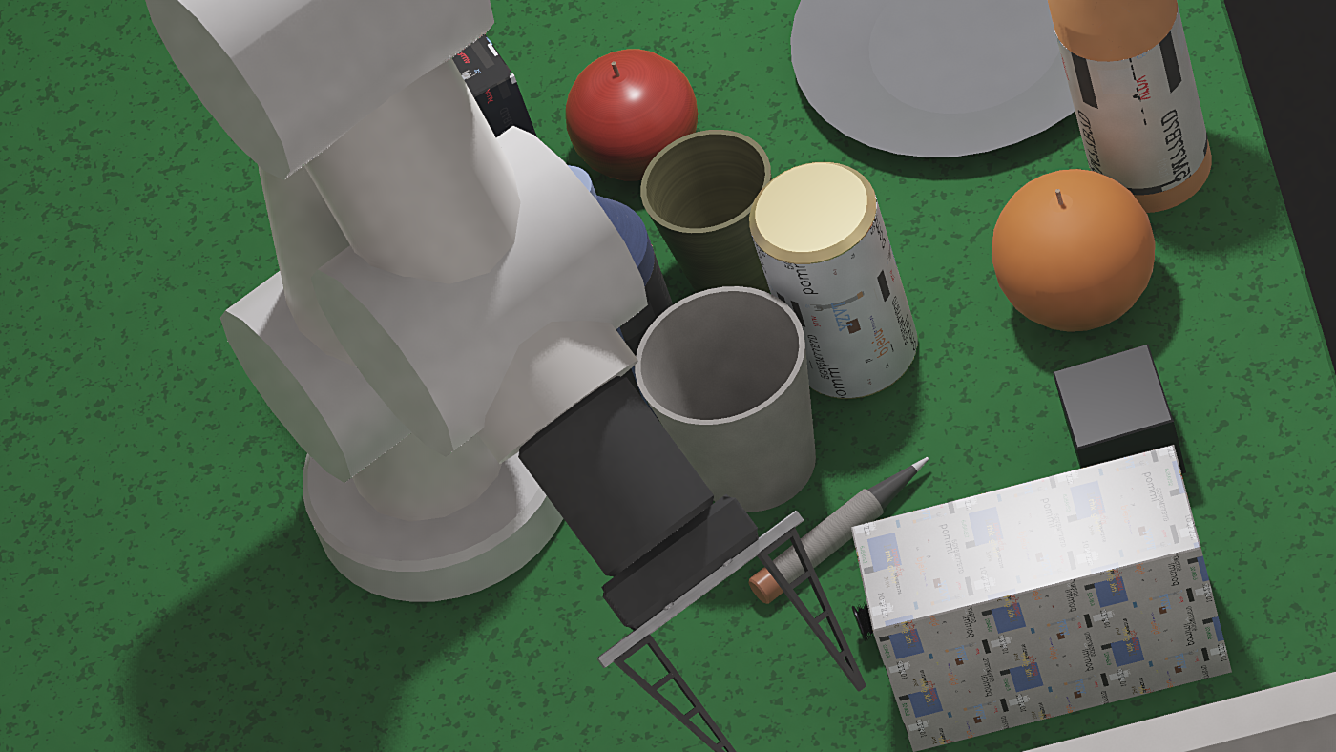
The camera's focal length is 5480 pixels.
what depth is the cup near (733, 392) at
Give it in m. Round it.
2.8
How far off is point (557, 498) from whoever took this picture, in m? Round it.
2.5
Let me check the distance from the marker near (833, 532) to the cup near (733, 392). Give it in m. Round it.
0.1
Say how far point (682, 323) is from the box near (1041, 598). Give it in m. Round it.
0.3
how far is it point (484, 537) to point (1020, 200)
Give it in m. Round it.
0.3
